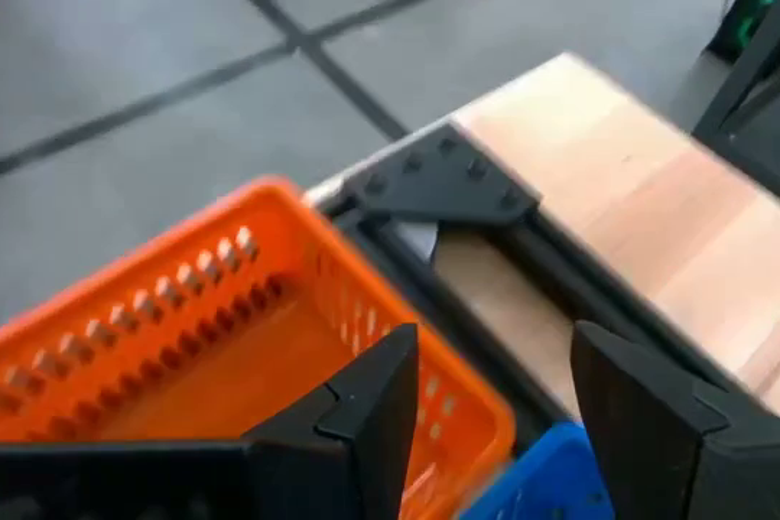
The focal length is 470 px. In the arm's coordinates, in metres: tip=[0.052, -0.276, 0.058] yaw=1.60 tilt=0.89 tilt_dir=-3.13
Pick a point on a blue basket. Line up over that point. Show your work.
Blue basket: at (542, 474)
Spot straight below the gripper: (492, 377)
Offset right in the picture ≈ 0.012 m
Offset up in the picture ≈ -0.025 m
Picture right, in the arm's axes = (cos(yaw), sin(yaw)) = (cos(1.60), sin(1.60)) = (-0.029, 1.000)
Picture up, in the arm's axes = (-sin(yaw), cos(yaw)) = (-1.000, -0.029)
Move = offset right · picture right + offset up · picture up = 0.012 · (-0.029, 1.000) + (-0.025) · (-1.000, -0.029) = (0.025, 0.013) m
New position = tip + move = (0.052, -0.276) + (0.025, 0.013) = (0.077, -0.263) m
Distance to move = √(0.025² + 0.013²) = 0.028 m
Lined up before the move (within 0.02 m)? 0.028 ≥ 0.02, so no
